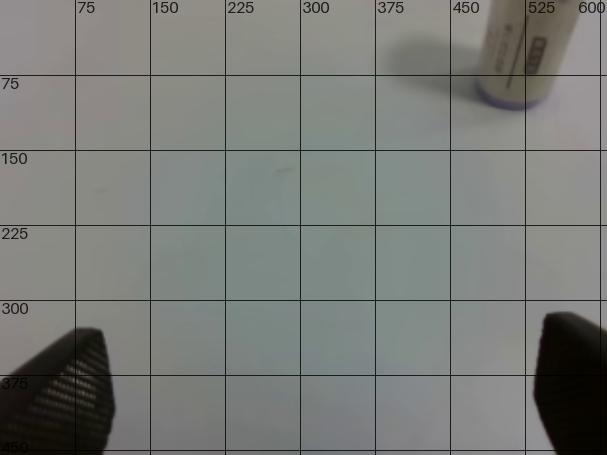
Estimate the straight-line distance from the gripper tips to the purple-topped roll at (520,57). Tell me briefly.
My estimate: 0.392m.

